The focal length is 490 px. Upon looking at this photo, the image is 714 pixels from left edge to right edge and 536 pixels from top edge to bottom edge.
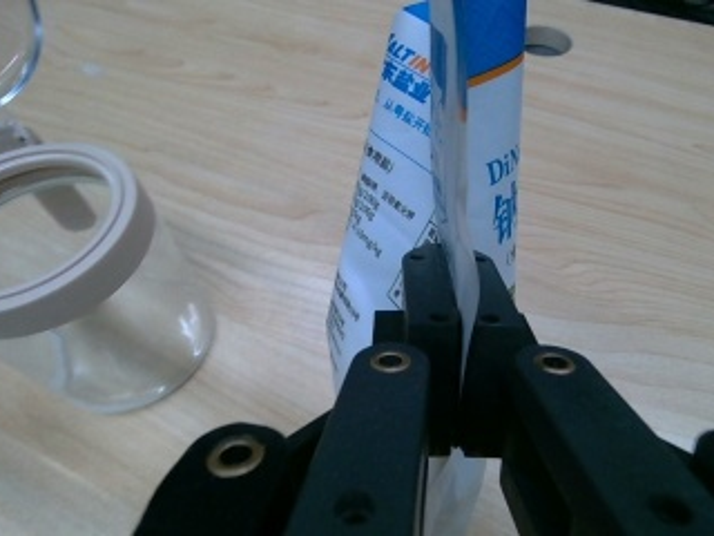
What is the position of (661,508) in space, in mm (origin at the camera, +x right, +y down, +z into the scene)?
(31, 24, 46)

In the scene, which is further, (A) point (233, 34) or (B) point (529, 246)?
(A) point (233, 34)

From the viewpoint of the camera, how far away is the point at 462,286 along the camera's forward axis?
0.087 meters

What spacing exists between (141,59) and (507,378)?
1.421 feet

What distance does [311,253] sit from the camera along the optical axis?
0.279 metres

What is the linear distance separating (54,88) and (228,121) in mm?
150

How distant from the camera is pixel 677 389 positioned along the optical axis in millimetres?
213

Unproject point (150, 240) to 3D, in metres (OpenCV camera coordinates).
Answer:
(-0.076, -0.010, 0.188)

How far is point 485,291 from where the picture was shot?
0.296ft

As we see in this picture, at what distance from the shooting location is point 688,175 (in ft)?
0.955

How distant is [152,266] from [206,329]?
0.192 feet

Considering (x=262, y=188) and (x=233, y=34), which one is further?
(x=233, y=34)

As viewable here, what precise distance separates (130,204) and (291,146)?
0.169 metres

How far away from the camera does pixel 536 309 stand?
24.5 centimetres

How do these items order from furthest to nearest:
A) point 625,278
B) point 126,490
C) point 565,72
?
1. point 565,72
2. point 625,278
3. point 126,490

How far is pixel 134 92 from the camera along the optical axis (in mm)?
384

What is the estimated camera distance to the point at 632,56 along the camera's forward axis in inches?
14.60

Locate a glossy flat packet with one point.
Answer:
(422, 168)
